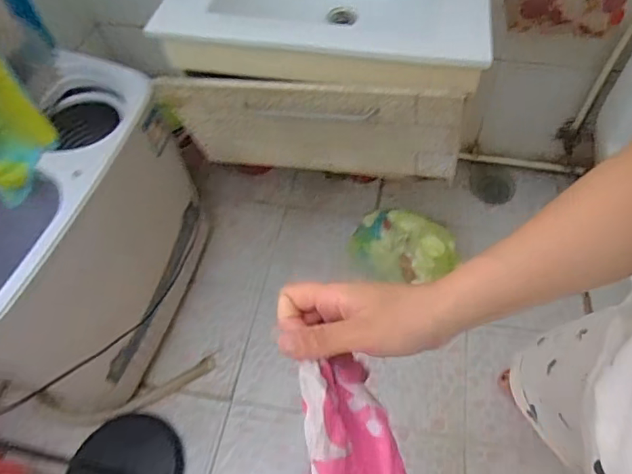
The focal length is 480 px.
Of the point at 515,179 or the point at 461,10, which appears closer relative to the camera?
the point at 461,10

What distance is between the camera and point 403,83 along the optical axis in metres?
0.798

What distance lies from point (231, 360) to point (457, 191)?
863mm

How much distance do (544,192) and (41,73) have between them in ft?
4.749

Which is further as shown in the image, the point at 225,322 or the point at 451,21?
the point at 225,322

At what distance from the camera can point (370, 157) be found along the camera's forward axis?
1011mm

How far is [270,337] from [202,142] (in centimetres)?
59.0

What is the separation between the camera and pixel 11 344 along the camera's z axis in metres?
1.121

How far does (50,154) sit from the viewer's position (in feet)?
2.976

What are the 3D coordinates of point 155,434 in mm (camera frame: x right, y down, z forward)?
(-373, 456, 1283)

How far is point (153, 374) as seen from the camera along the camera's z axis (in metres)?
1.376

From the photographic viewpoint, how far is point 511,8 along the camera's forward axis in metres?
0.980

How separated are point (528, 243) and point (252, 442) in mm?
1091

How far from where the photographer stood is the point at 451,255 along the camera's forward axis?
1.301m

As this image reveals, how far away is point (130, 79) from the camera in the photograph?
1.034 m

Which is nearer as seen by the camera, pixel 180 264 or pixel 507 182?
pixel 180 264

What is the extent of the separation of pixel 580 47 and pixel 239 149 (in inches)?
36.36

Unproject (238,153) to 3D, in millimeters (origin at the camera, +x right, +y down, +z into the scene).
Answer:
(-171, -195, 1100)

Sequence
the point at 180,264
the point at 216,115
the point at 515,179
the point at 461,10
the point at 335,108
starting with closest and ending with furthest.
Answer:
the point at 335,108 → the point at 216,115 → the point at 461,10 → the point at 180,264 → the point at 515,179

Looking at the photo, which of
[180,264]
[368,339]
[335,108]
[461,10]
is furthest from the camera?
[180,264]

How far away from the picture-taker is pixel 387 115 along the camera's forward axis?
2.771 feet

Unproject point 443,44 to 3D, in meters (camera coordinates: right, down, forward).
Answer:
(0.338, -0.508, 1.181)

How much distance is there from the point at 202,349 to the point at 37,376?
14.69 inches
